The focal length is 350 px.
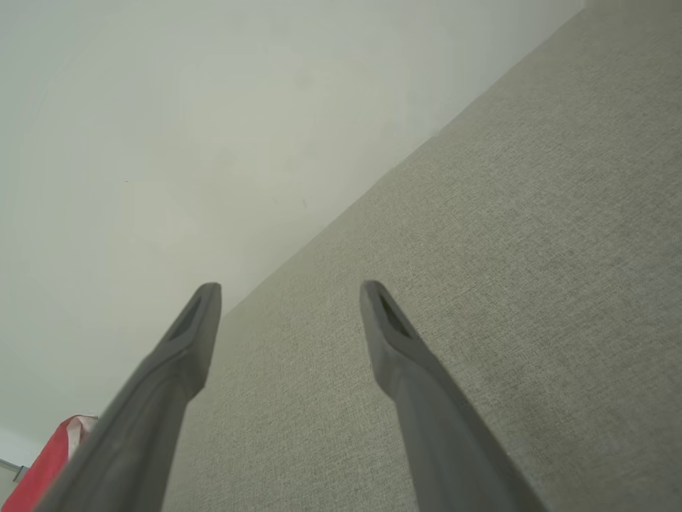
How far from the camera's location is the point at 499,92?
15.39 inches

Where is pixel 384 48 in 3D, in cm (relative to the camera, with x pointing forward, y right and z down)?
(52.8, 6.1, -29.6)

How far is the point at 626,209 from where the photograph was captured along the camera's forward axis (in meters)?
0.20

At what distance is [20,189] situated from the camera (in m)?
0.57

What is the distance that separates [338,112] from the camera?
1.848 feet

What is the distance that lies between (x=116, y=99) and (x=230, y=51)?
197mm

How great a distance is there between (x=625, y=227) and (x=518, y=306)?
0.210 ft

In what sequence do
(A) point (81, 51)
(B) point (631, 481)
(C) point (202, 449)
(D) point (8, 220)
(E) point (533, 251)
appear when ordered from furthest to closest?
1. (D) point (8, 220)
2. (A) point (81, 51)
3. (C) point (202, 449)
4. (E) point (533, 251)
5. (B) point (631, 481)

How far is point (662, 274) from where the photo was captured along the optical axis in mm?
165

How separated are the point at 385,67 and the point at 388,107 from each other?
0.05m

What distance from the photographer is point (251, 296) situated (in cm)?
49.3

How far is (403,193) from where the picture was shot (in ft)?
1.23

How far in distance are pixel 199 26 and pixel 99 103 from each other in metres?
0.20

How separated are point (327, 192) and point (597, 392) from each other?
51.7 centimetres

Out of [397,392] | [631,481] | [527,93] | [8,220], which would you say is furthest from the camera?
[8,220]

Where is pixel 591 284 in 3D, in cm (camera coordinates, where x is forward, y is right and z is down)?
(18.2, 12.3, 1.4)

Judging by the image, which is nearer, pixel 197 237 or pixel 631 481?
pixel 631 481

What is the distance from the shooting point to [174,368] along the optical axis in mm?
76

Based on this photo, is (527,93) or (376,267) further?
(527,93)

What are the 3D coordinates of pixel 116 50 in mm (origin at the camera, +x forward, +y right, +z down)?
(494, -328, -303)

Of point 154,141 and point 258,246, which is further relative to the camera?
point 258,246

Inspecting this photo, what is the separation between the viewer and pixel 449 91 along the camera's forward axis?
22.07 inches

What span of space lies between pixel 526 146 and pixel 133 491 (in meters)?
0.32
